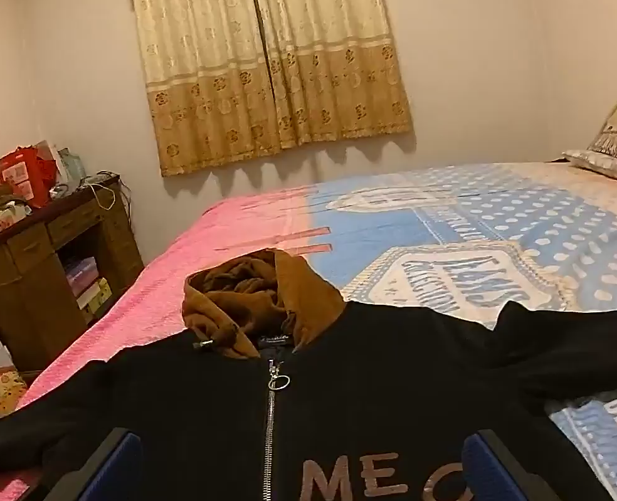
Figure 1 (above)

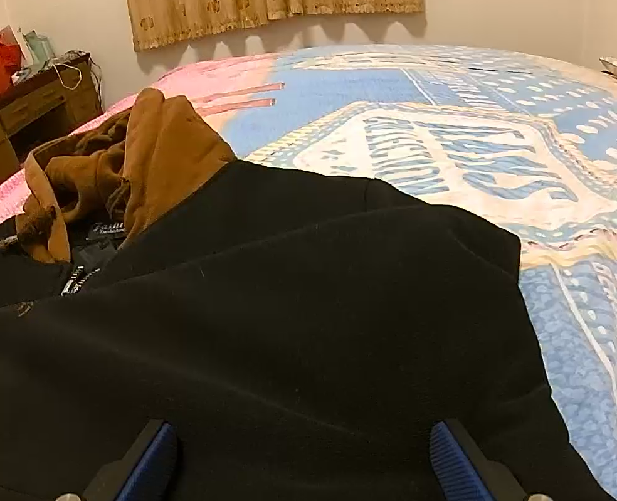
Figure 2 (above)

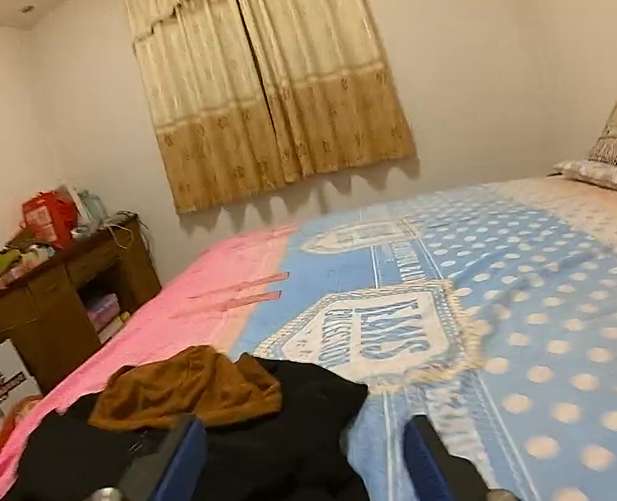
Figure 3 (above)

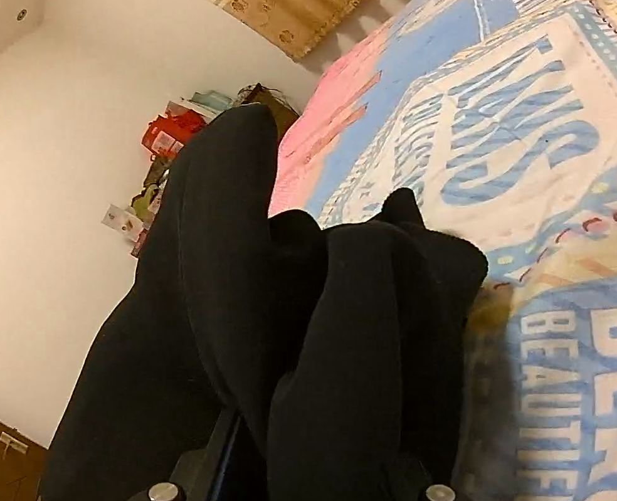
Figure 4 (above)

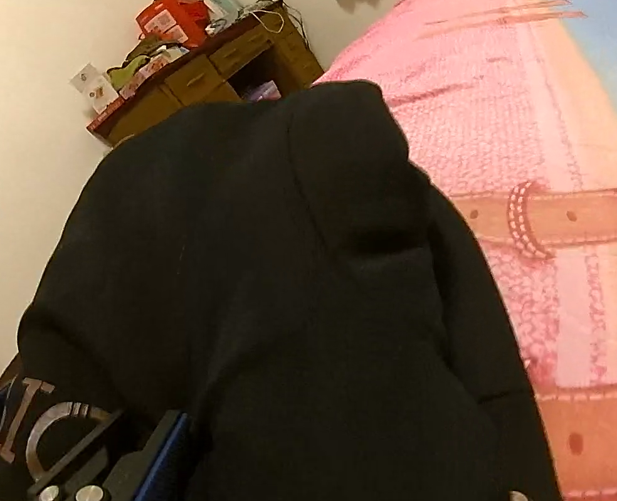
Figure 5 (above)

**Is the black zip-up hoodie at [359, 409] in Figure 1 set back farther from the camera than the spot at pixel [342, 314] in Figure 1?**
Nope

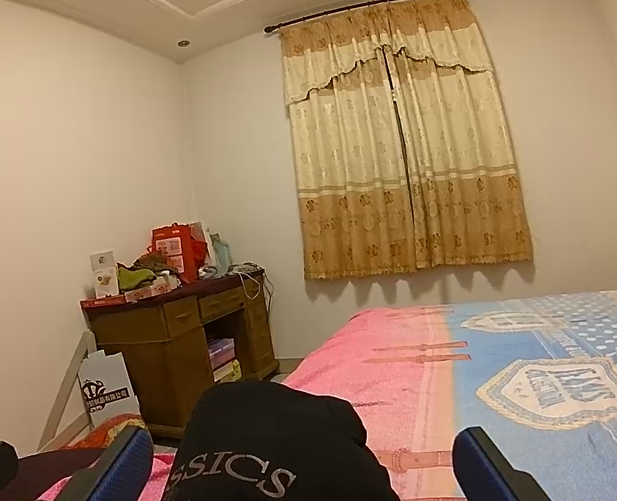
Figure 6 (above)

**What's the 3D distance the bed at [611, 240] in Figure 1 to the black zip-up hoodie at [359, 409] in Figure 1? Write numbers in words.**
Fifty-eight centimetres

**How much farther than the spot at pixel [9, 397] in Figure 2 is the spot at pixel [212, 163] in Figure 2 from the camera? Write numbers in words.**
Fourteen centimetres

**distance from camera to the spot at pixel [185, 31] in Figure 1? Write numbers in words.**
One hundred eighty centimetres

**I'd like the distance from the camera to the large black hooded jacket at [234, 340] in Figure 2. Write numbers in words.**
Thirteen centimetres

